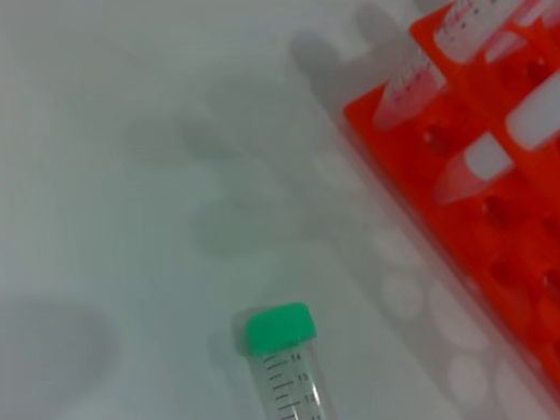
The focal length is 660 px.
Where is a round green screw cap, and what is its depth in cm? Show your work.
Location: (280, 328)
Endpoints: (247, 339), (311, 318)
Span in pixels = sqrt((311 - 247)**2 + (339 - 318)**2) = 67 px
Physical span ~ 2.0 cm
Distance from the camera = focal length * physical span / span in pixels = 660 * 2.0 / 67 = 19.7 cm
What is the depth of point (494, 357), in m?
0.23
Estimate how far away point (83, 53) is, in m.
0.21
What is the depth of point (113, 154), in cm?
20.3
